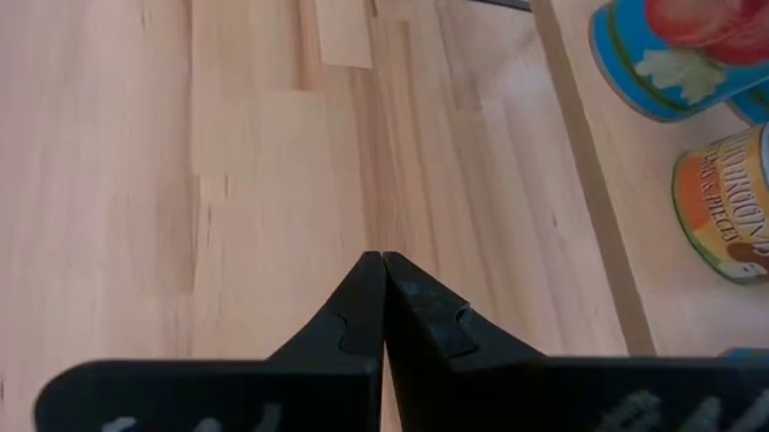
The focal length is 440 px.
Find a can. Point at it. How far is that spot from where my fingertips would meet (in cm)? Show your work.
Where the fingertips would meet: at (388, 268), depth ≈ 10.9 cm
Can: at (725, 175), depth ≈ 17.0 cm
Ahead = object depth − fingertip depth = 17.0 − 10.9 = 6.1 cm
Right of the fingertips ≈ 13.8 cm
Down from the fingertips ≈ -2.6 cm
Distance = √(ahead² + right² + down²) = √(6.1² + 13.8² + (-2.6)²) = 15.3 cm
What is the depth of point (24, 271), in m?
0.224
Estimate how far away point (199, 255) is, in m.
0.256
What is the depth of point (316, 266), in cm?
27.7
